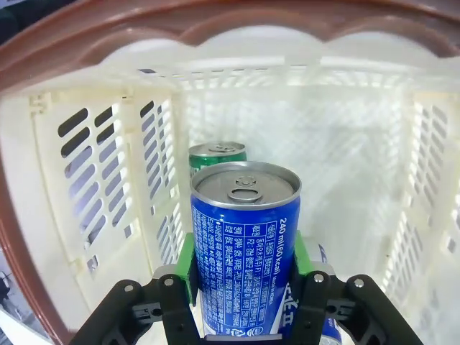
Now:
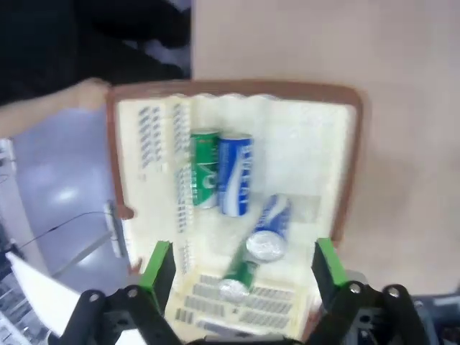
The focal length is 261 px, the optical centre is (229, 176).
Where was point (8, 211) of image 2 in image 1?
out of view
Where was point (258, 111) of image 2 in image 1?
[293, 112]
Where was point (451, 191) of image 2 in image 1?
out of view
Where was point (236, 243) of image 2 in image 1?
hidden
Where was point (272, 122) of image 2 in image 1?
[319, 129]
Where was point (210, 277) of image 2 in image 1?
out of view
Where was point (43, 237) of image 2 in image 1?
hidden
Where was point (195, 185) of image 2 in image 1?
hidden
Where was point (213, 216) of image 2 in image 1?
hidden
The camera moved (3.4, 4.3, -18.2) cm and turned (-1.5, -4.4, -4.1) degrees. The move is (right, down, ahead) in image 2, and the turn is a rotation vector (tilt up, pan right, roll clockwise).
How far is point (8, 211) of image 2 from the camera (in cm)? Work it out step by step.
Same point in image 1: out of view, so can't triangulate
Depth ≈ 222.9 cm
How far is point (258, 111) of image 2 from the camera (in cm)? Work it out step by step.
Same point in image 1: (293, 112)
Lens distortion: small
Corrected for the turn = (293, 112) rotated by (1.5, 4.4, 4.1) degrees = (320, 109)
Shift in x = 320 − 258 = 62 px
Pixels from centre = 320 − 229 = 91 px
Depth = (focal length × move right − pixels from centre × move ahead) / shift = (261 × 3.4 − 91 × (-18.2)) / 62 = (887.4 − (-1656.2)) / 62 = 2543.6 / 62 = 41.0 cm
